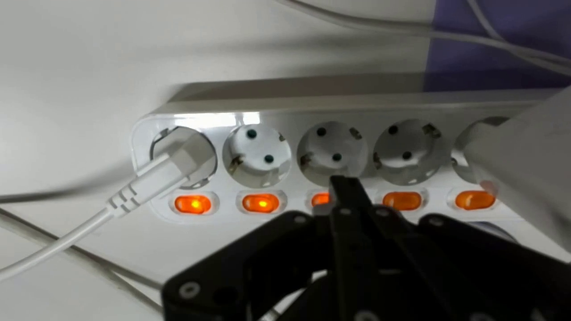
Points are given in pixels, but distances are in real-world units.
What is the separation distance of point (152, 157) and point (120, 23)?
85mm

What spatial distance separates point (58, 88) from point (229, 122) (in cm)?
12.7

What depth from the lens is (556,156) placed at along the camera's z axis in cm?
12.5

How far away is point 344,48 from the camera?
197 mm

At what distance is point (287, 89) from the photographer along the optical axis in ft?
0.68

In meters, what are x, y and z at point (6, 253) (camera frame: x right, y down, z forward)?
(-0.228, 0.075, 0.266)

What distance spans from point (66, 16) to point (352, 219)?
0.676 ft

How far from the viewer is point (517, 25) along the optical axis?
18.8 centimetres

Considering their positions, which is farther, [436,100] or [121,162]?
[121,162]

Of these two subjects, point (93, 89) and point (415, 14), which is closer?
point (415, 14)

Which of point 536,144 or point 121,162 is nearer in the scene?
point 536,144

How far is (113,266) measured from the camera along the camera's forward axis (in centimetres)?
26.9

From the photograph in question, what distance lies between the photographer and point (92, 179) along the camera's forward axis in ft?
0.78

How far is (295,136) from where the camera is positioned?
179 mm

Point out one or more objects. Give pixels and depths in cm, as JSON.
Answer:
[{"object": "white plug", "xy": [174, 165], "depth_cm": 16.8}, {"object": "white charger", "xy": [526, 165], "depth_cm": 13.1}]

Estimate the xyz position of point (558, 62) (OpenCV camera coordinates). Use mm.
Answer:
(154, -56, 186)

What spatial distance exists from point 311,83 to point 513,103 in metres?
0.11

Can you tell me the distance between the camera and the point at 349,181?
6.33 inches
